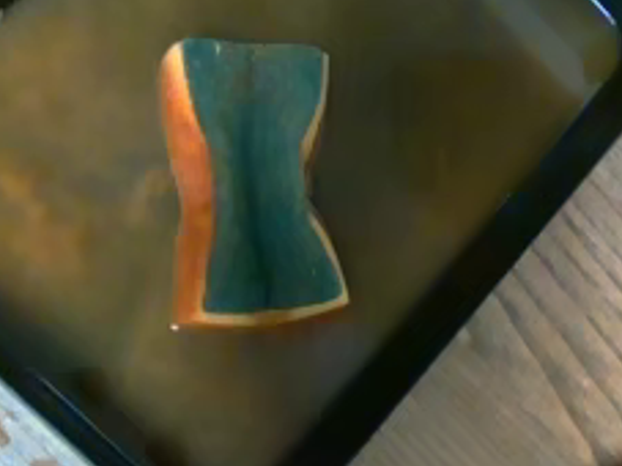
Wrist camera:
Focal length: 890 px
Report the point-to-point distance between the spot at pixel x=108, y=346 and the spot at pixel x=187, y=453. Give it in centimeters. Just the number. Answer: 4.4
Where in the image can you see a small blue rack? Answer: Small blue rack not visible
I'd like the distance from the camera to the orange-and-green sponge. Give it in centimeters. Just the number. Answer: 28.2
